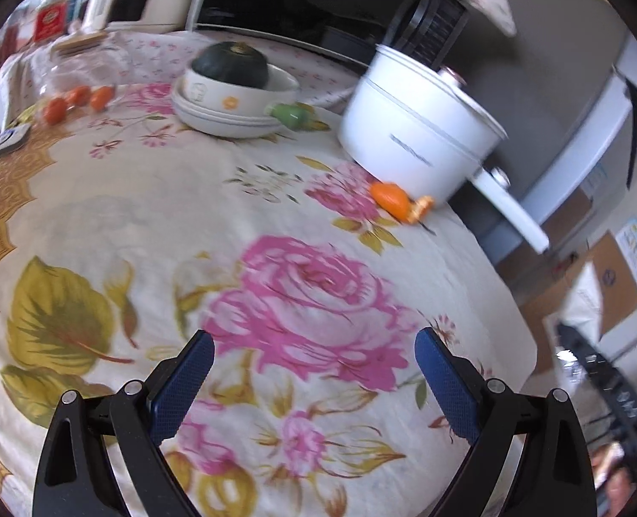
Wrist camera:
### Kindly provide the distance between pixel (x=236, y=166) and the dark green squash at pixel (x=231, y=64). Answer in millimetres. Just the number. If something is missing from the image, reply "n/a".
128

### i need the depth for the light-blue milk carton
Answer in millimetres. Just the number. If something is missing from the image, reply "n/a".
n/a

